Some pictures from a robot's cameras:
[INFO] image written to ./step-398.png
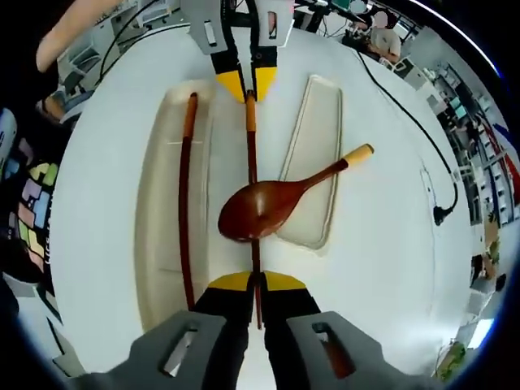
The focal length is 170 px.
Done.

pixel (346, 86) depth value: 222 millimetres
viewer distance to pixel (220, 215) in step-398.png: 127 millimetres
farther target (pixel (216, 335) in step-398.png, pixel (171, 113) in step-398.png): pixel (171, 113) in step-398.png
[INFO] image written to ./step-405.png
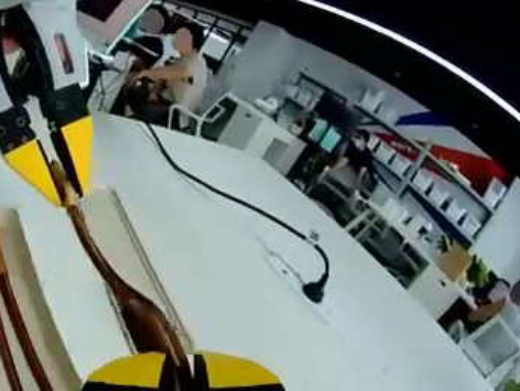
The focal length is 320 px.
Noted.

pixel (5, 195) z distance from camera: 235 millimetres
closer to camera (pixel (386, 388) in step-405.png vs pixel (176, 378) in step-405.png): pixel (176, 378) in step-405.png
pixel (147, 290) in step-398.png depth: 99 millimetres
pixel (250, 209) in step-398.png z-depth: 122 millimetres
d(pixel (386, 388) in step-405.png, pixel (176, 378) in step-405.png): 396 millimetres
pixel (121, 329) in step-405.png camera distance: 213 millimetres
